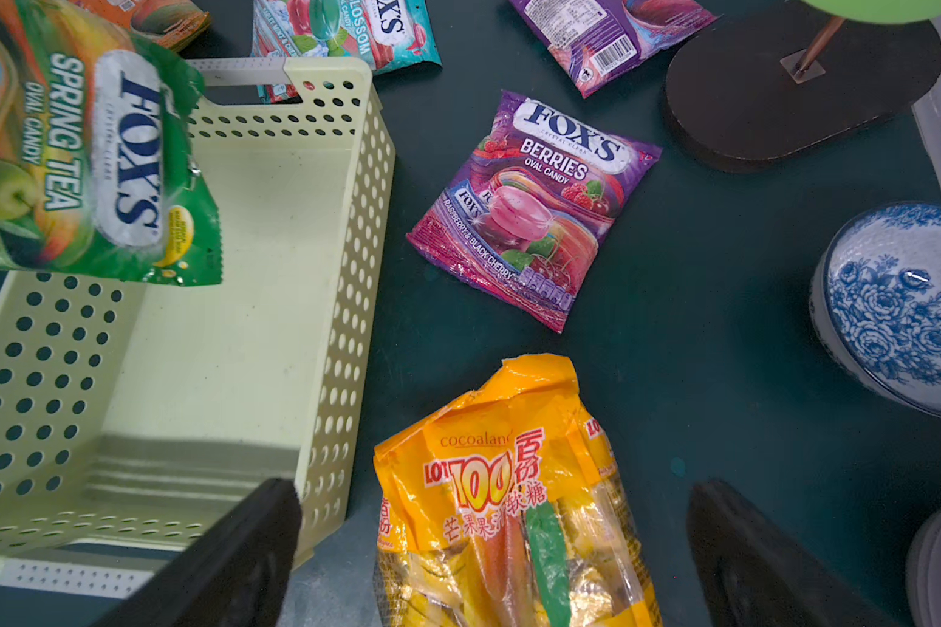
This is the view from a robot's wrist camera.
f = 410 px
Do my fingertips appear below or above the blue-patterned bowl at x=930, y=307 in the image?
below
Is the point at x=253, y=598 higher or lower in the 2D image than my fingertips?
lower
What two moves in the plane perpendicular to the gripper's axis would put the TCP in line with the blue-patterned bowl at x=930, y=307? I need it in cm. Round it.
29 centimeters to the right; 5 centimeters down
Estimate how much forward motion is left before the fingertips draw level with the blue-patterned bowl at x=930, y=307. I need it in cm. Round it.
about 17 centimeters
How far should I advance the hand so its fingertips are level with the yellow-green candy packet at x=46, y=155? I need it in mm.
about 118 millimeters
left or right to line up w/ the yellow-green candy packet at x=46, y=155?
left
